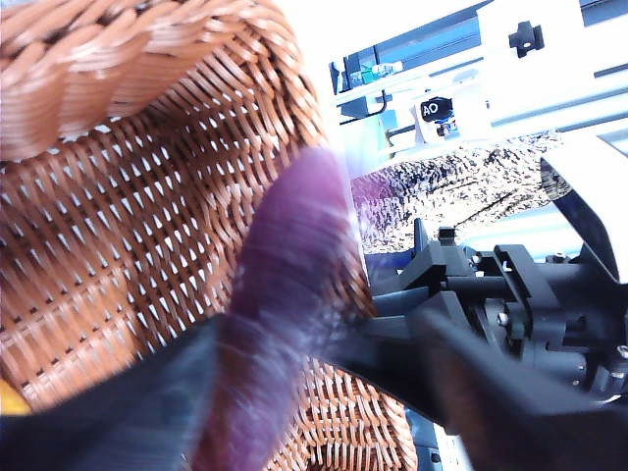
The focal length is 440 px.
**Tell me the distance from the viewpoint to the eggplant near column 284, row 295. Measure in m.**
0.14 m.

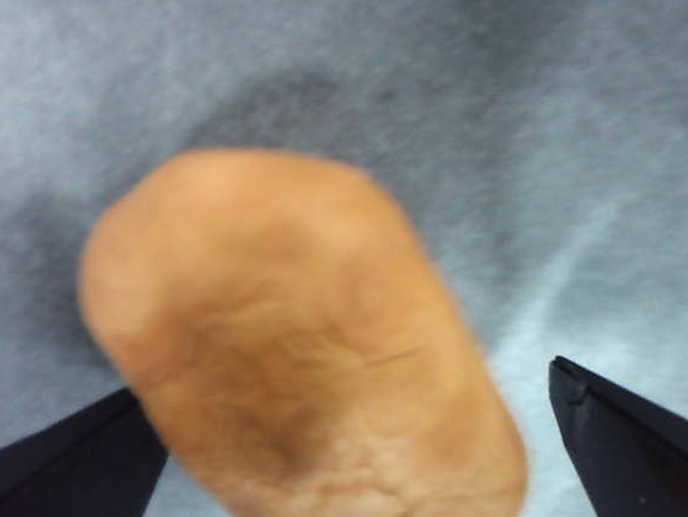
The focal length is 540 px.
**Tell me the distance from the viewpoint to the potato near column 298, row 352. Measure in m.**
0.10 m.

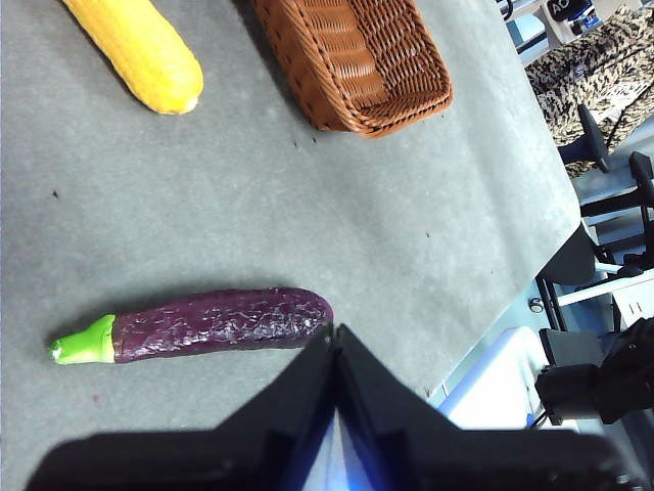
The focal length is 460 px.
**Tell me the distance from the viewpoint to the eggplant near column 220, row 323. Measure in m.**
0.26 m.

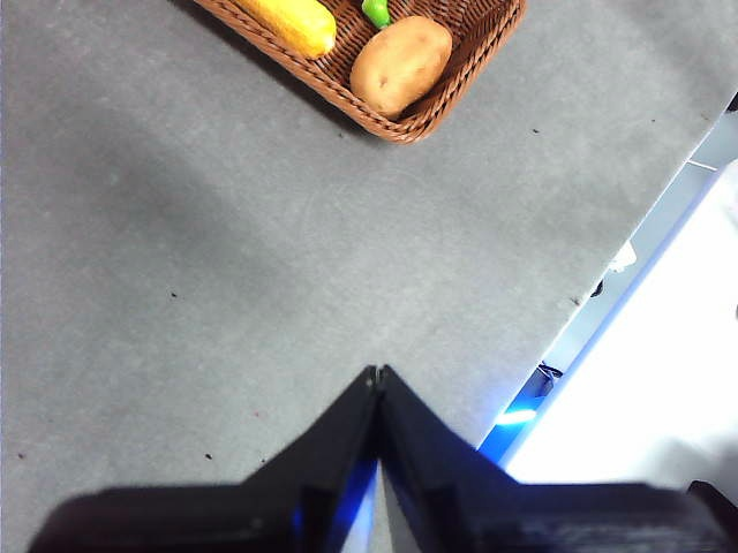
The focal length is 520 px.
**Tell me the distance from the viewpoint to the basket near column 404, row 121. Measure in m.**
0.41 m.

